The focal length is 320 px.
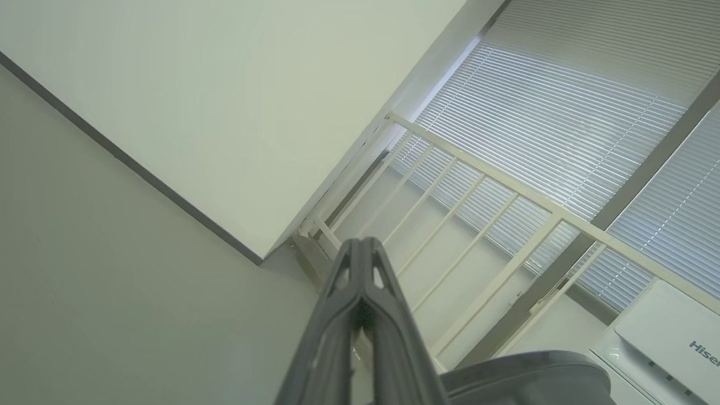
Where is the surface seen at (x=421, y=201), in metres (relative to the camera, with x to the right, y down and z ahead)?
(0.311, -0.003, 1.607)

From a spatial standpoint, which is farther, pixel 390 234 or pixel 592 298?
pixel 390 234

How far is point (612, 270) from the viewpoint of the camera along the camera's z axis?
1.065 metres

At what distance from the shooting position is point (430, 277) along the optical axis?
1.435 m

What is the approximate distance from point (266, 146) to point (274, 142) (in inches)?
1.39

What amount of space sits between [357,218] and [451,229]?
531 mm

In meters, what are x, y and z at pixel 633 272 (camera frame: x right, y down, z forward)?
(0.922, 0.236, 1.027)

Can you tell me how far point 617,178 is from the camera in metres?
1.309

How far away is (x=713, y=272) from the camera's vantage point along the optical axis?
98.4cm

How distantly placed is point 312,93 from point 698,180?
1.506m

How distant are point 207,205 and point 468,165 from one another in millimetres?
1198

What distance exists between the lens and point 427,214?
157.6 centimetres

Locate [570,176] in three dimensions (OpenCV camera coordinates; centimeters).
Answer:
(93.9, -11.3, 140.2)

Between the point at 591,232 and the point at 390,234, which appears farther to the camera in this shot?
the point at 390,234

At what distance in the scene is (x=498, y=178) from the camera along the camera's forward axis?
4.658ft

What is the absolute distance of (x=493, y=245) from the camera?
4.412 ft

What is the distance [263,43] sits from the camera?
1239mm

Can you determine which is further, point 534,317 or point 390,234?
point 390,234

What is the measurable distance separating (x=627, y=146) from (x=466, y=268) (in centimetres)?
86.5

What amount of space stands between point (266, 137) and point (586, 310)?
134.3 cm

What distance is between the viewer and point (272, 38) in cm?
124.6
